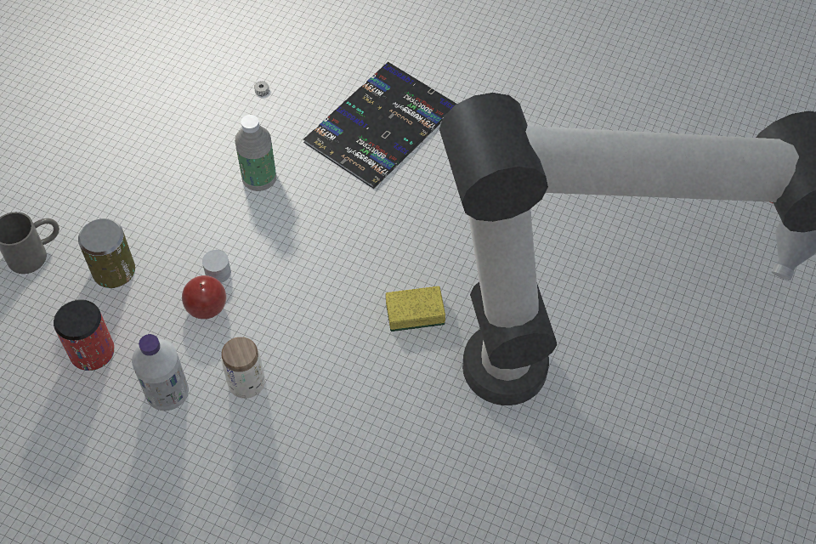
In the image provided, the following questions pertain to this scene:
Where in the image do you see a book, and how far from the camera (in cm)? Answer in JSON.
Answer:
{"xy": [379, 124], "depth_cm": 215.4}

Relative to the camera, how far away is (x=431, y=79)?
2.227 metres

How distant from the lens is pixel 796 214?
1.450 metres

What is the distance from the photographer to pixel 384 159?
2.110m

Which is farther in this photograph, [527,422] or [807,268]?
[807,268]

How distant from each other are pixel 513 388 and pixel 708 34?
912 mm

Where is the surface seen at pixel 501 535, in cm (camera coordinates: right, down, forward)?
(14.2, 39.8, 174.1)

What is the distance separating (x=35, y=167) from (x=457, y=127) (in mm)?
1036

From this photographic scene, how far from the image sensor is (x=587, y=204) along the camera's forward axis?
2.072m

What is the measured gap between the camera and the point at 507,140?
4.422 ft

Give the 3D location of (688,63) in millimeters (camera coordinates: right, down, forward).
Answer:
(549, -407, 2255)

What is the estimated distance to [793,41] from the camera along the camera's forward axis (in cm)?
228.9

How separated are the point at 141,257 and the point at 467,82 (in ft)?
2.314

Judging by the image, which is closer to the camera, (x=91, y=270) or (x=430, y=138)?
(x=91, y=270)

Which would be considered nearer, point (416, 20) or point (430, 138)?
point (430, 138)

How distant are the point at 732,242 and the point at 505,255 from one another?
0.675 meters

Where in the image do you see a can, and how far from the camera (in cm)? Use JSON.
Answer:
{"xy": [106, 252], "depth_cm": 188.0}

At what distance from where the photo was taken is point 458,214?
81.00 inches

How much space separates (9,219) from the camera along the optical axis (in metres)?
1.954
